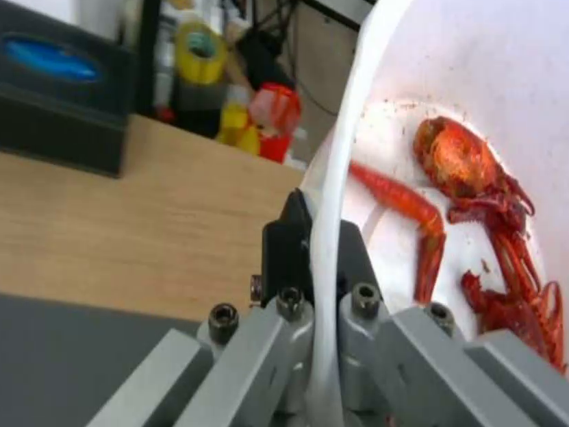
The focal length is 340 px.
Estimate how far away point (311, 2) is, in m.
2.695
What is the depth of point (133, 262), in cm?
46.8
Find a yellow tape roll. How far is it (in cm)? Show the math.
Position in the image: (200, 52)
Opposite edges: (175, 53), (226, 53)
Apparent span = 226 - 175 = 51 px
True span ≈ 12.5 cm
Depth = focal length · true span / apparent span = 340 · 12.5 / 51 = 83.3 cm
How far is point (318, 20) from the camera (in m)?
2.633
